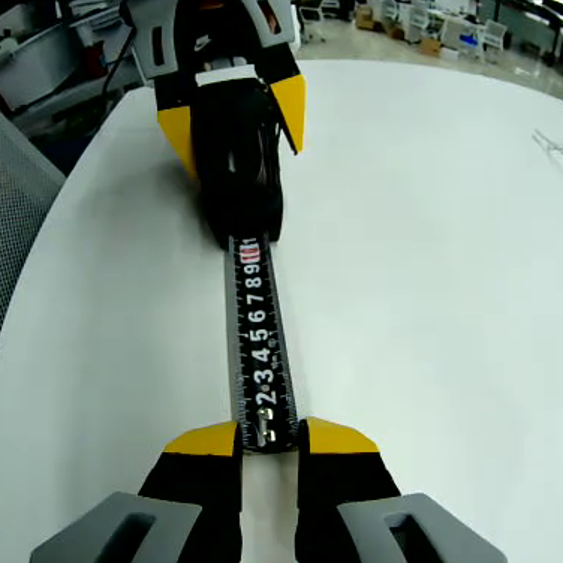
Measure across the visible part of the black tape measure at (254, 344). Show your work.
Real span ≈ 2.4 cm
Endpoints: (229, 348), (283, 341)
Apparent span = √((283 - 229)² + (348 - 341)²) = 54 px
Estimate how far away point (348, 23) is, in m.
3.780
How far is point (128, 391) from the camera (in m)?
0.135
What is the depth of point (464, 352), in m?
0.137
